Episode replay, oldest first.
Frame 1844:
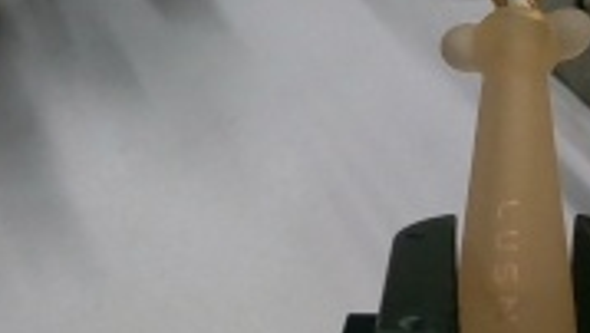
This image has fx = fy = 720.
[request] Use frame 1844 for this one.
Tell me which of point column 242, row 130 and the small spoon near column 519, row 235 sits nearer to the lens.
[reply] small spoon near column 519, row 235
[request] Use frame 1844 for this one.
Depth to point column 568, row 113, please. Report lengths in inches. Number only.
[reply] 8.9
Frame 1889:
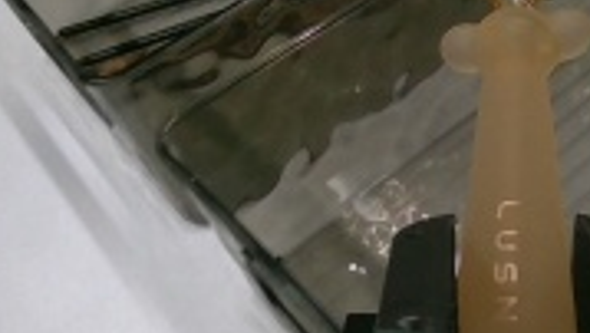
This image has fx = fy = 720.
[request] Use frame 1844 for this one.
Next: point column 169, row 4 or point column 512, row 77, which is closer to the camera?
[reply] point column 512, row 77
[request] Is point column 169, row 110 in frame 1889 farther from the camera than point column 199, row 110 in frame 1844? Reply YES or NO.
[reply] NO
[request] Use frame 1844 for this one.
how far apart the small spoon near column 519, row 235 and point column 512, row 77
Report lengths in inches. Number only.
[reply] 1.1
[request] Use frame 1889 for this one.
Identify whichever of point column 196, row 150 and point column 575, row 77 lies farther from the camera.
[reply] point column 575, row 77
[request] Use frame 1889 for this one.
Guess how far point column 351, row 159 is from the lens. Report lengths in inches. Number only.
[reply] 10.8
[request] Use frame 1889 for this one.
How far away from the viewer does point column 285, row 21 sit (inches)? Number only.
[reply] 9.3
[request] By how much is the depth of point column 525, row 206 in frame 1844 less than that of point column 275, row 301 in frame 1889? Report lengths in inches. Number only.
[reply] 6.3
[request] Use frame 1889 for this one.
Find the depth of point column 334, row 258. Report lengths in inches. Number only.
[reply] 9.8
